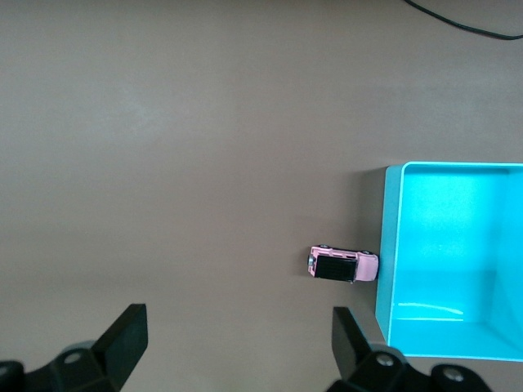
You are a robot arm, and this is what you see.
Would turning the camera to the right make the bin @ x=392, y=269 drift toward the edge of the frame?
no
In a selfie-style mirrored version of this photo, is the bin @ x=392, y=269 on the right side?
no
